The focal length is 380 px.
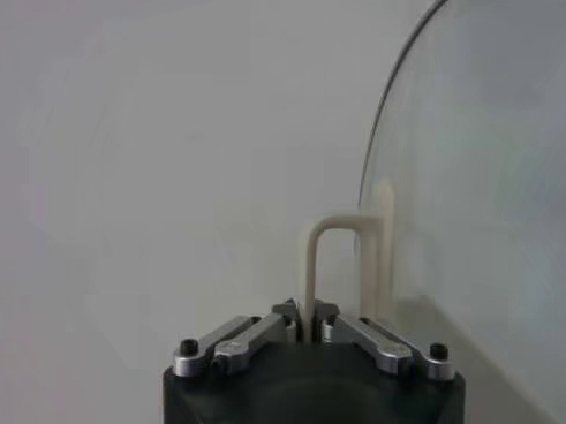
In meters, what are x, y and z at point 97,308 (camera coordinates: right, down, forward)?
(-0.252, 0.130, 0.514)

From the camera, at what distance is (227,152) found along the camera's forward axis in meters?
0.498

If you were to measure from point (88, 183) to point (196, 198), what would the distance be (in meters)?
0.147

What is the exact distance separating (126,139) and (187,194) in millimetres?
108

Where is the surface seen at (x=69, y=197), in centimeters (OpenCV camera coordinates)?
(-28.5, -1.9, 50.8)

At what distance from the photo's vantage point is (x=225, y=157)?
49.8 cm

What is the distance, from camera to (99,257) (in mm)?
511

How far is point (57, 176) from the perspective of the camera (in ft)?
1.664

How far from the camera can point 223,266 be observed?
505 mm

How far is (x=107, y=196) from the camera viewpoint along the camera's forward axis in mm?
506

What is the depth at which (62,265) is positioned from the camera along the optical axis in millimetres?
513

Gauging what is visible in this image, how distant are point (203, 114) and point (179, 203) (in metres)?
0.120

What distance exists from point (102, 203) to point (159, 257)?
0.345ft

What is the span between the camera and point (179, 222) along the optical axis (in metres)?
0.505

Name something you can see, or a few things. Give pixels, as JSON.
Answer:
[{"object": "glass", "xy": [518, 196]}]
